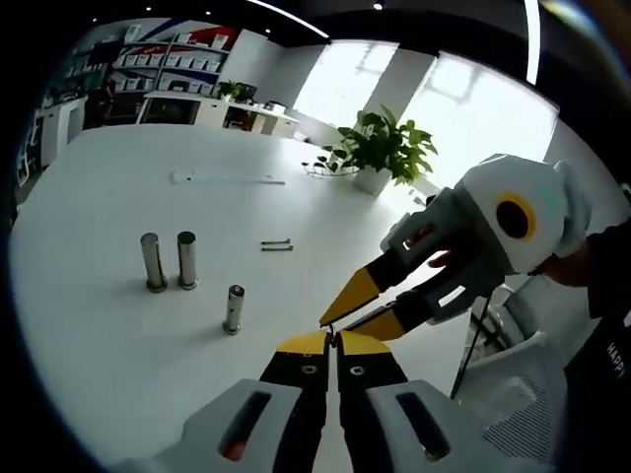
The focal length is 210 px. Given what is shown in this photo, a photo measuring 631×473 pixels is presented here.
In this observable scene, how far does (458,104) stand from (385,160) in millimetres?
2247

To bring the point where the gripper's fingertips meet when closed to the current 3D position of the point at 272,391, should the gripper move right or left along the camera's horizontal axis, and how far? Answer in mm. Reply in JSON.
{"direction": "left", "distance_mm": 22}

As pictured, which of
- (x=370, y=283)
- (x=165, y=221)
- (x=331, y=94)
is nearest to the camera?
(x=370, y=283)

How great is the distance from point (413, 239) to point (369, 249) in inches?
12.36

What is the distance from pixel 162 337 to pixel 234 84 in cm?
343.5

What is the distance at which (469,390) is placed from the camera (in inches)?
7.65

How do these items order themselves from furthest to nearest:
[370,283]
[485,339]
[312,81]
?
1. [312,81]
2. [485,339]
3. [370,283]

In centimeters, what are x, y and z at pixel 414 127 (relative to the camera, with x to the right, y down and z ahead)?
(34.3, -45.2, 69.8)

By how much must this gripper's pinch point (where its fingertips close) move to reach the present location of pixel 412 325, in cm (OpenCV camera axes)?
(5.0, -0.4, 0.3)

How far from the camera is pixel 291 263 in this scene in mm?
304

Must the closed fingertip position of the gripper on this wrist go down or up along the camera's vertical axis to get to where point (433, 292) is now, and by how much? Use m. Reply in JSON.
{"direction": "up", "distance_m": 0.025}

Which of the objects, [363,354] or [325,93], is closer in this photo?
[363,354]

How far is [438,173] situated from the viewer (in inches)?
84.78

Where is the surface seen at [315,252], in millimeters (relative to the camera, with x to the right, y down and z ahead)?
(-23, 21, 352)

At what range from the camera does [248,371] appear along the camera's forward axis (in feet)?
0.506

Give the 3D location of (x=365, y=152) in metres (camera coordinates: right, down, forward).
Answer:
(0.136, -0.329, 0.723)

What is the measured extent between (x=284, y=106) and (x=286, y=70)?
1.667 meters

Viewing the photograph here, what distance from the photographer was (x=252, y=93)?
283.1cm

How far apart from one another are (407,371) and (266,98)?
5.652 metres

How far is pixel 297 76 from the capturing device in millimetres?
3490

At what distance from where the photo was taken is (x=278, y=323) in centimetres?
21.4

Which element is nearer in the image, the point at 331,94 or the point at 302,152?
the point at 302,152

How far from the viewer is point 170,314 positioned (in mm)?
155

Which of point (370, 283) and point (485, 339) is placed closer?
point (370, 283)

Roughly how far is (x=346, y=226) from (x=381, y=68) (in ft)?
11.093

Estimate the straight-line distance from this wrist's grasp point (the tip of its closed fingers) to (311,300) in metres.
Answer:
0.151

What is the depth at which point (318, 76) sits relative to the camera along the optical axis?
3.182 meters
